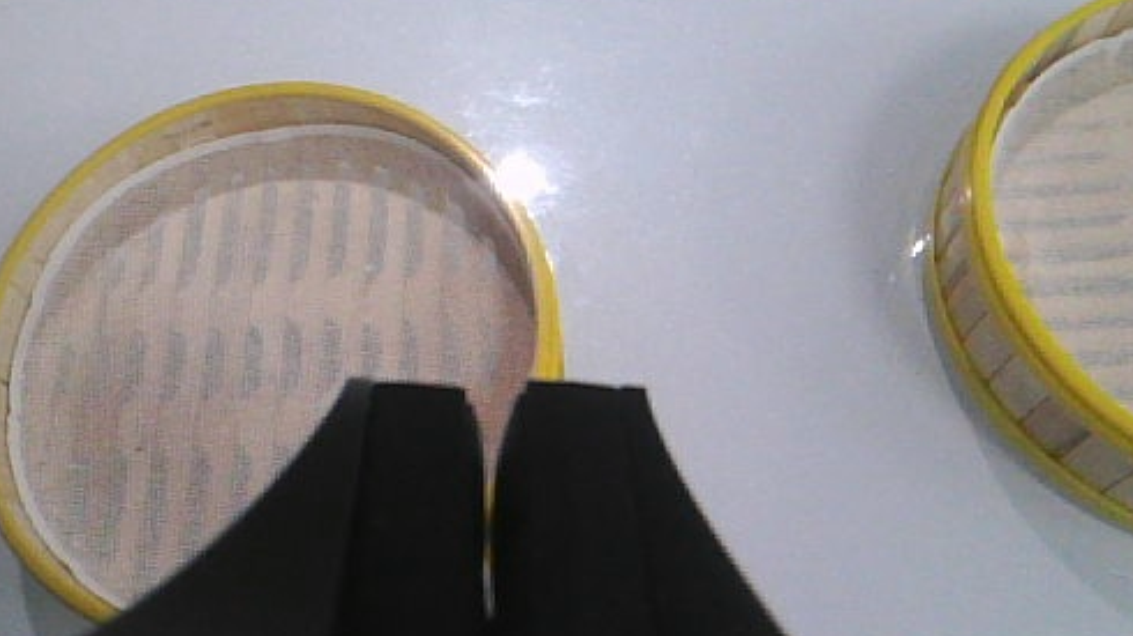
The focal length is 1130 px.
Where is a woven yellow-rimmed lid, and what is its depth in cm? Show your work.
Pixel: (1078, 271)
Edges: (1078, 10), (1078, 493)
Span in pixels = 493 - 10 = 483 px
Real span ≈ 18.4 cm
Depth = focal length * real span / span in pixels = 1130 * 18.4 / 483 = 43.0 cm
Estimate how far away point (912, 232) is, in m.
0.484
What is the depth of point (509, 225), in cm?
44.8
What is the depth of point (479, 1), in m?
0.564
